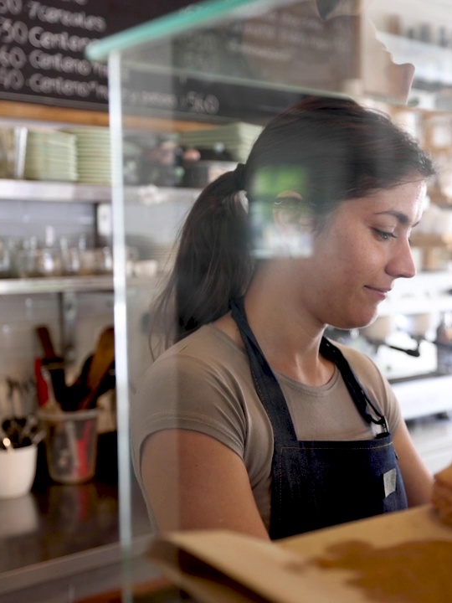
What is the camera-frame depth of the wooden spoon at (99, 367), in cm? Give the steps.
Edges: (100, 334), (96, 406)
Real size parallel to the image plane: about 24.1 cm
Size in pixels = sqrt((100 - 96)^2 + (406 - 334)^2) = 72 px
Focal length: about 870 px
Distance from the camera = focal length * real size / size in pixels = 870 * 24.1 / 72 = 291.2 cm
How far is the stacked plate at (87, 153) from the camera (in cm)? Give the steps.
Edges: (87, 127), (87, 184)
Real size parallel to the image plane: about 17.9 cm
Size in pixels = 184 - 127 = 57 px
Distance from the camera = focal length * real size / size in pixels = 870 * 17.9 / 57 = 273.2 cm
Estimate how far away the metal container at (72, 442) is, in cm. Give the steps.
Edges: (69, 411), (69, 484)
Real size parallel to the image plane: about 22.8 cm
Size in pixels = 484 - 411 = 73 px
Distance from the camera = focal length * real size / size in pixels = 870 * 22.8 / 73 = 271.7 cm
